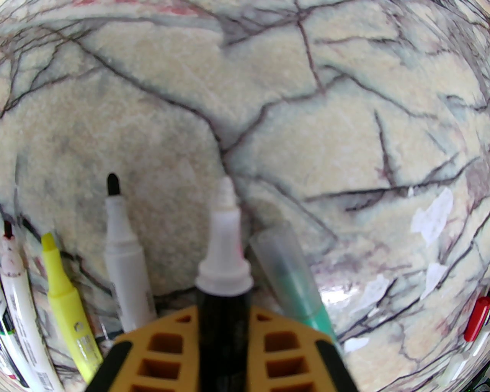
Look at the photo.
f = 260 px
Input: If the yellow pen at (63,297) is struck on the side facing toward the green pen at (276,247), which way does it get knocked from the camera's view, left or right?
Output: Left
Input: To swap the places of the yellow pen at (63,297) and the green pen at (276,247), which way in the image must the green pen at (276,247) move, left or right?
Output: Left
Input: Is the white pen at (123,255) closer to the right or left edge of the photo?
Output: Left
